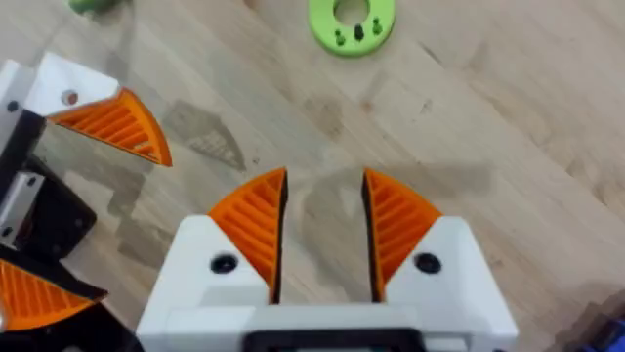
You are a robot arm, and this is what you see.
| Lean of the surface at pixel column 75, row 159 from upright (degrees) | 90 deg |
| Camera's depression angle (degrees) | 85 deg |
